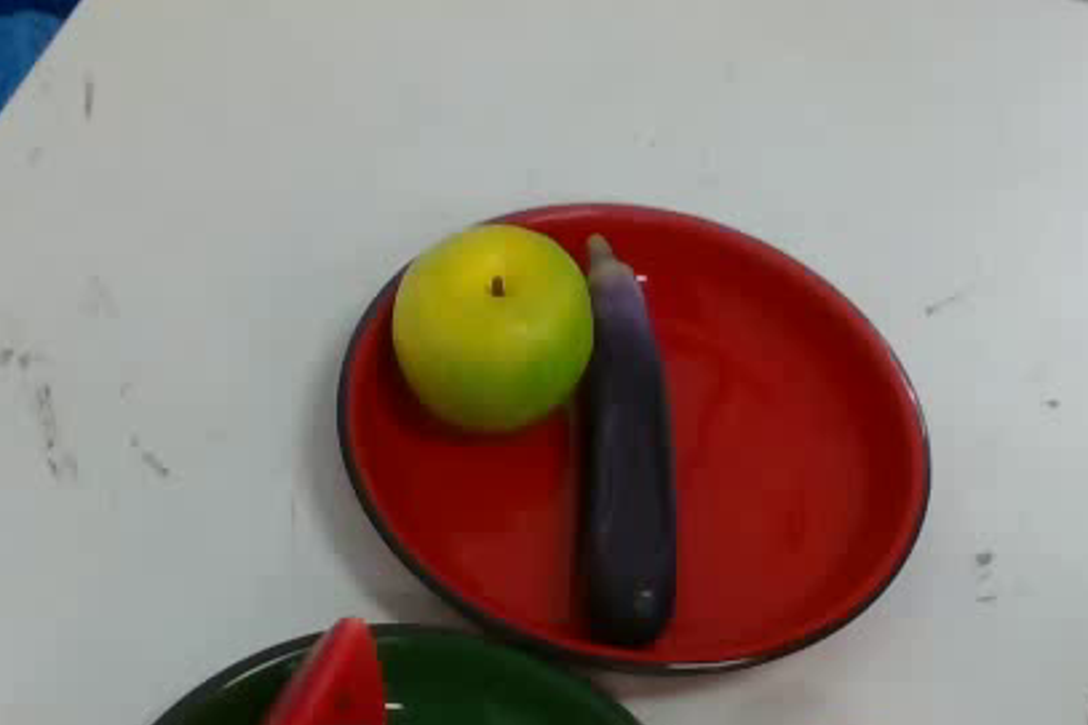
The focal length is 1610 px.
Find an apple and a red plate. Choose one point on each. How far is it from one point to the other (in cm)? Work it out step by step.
Apple: pixel (495, 308), depth ~ 63.6 cm
Red plate: pixel (797, 434), depth ~ 69.1 cm
Offset in the image plane ~ 13.7 cm
Depth offset = 69.1 - 63.6 = 5.5 cm
Total distance = sqrt(offset in the image plane**2 + depth offset**2) = sqrt(13.7**2 + 5.5**2) = 14.8 cm
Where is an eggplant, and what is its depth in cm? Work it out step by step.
Pixel: (626, 407)
Edge pixels: (586, 441), (669, 441)
Apparent size = 669 - 586 = 83 px
Actual size ~ 3.3 cm
Distance from the camera = focal length * actual size / apparent size = 1610 * 3.3 / 83 = 64.0 cm
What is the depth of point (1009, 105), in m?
0.838
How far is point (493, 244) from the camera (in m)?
0.651
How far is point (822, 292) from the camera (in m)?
0.703
